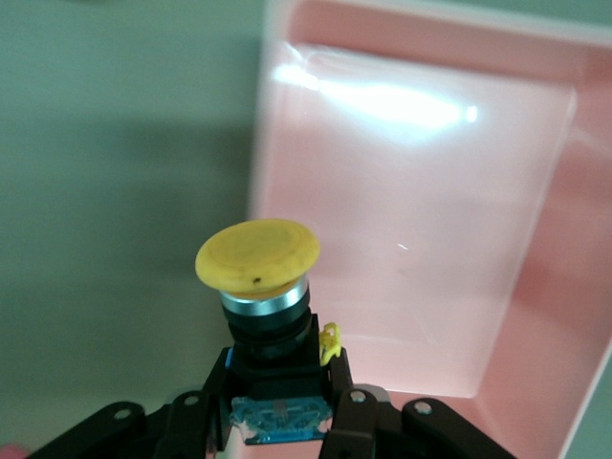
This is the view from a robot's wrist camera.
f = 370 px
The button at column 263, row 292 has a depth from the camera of 11.3 centimetres.
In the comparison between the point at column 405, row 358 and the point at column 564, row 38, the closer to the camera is the point at column 564, row 38.
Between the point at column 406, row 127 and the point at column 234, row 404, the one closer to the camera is the point at column 234, row 404.
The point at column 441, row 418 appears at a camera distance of 10.3 centimetres.
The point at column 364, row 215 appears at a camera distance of 31.2 centimetres.
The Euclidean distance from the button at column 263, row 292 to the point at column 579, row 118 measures 29.6 centimetres.
